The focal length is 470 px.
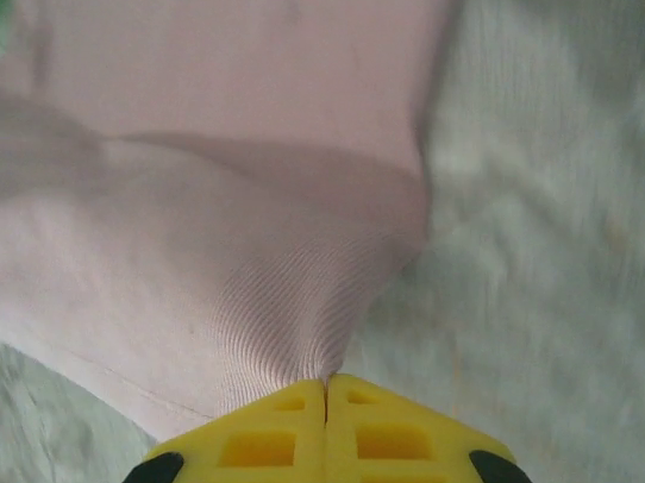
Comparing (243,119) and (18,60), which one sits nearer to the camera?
(243,119)

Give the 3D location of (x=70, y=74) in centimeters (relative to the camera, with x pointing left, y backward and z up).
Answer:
(17.5, -31.5, 11.6)

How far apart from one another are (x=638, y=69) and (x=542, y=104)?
0.103ft

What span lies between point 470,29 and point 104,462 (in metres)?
0.287

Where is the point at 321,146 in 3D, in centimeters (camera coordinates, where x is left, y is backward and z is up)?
(0.0, -21.5, 4.4)

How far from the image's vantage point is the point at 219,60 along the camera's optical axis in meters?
0.252

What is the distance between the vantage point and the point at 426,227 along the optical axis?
18.7 centimetres

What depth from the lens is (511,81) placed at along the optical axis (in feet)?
0.581

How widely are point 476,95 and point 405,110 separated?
29 millimetres

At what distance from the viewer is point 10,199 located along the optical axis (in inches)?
9.10

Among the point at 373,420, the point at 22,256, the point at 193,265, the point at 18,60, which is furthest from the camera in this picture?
the point at 18,60

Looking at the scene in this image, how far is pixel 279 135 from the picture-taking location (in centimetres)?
22.7

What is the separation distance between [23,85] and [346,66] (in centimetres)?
26.3

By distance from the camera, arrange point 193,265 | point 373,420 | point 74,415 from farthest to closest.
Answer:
point 74,415 > point 193,265 > point 373,420

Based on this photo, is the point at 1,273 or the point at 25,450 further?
the point at 25,450

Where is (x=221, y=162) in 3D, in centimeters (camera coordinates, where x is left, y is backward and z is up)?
(5.2, -23.8, 4.1)

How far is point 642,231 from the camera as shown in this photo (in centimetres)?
15.3

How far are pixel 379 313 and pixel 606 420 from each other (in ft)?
0.280

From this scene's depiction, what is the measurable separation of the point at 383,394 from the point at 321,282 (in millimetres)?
70

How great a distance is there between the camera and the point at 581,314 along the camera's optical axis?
159mm

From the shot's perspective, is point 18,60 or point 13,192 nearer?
point 13,192

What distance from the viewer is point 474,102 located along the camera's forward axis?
0.183 m

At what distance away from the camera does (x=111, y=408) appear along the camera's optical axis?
0.262m
